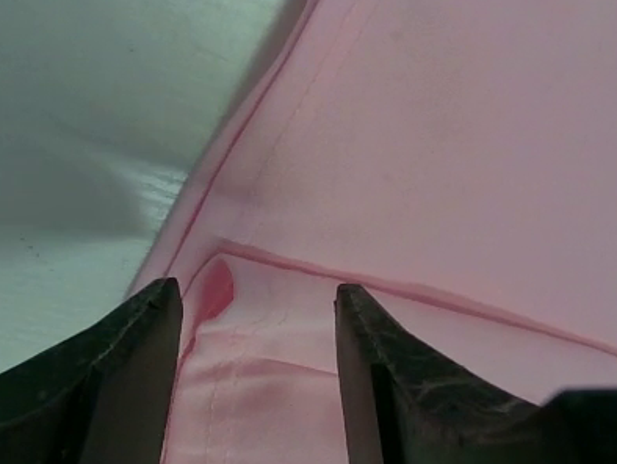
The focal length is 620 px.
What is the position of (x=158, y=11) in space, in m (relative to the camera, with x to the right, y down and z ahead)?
(-0.033, -0.048, 0.132)

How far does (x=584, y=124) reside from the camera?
206 millimetres

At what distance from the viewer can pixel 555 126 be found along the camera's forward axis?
0.201 m

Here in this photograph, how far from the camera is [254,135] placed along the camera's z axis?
158 millimetres

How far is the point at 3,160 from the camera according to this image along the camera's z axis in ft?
0.444

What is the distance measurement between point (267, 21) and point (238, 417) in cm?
12.3

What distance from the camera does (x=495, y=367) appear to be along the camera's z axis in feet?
0.866

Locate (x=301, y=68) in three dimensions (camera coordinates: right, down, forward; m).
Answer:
(-0.002, -0.041, 0.153)

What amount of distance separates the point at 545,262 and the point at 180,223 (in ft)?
0.480

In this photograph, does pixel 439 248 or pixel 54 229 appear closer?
pixel 54 229

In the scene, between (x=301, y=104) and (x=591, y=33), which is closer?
(x=301, y=104)

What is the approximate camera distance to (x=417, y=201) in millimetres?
194

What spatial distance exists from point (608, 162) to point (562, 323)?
7.8cm

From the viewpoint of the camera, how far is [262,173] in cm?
16.5

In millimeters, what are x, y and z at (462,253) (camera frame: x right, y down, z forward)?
(53, 7, 216)

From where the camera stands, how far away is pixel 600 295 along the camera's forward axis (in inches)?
10.52

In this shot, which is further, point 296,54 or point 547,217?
point 547,217

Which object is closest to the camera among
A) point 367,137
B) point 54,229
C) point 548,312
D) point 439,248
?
point 54,229

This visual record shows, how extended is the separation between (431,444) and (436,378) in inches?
1.12

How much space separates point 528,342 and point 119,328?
7.94 inches

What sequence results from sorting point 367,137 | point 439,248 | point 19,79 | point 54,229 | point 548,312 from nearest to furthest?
1. point 19,79
2. point 54,229
3. point 367,137
4. point 439,248
5. point 548,312

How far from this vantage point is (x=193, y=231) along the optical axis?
0.545ft

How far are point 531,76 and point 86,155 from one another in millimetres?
129
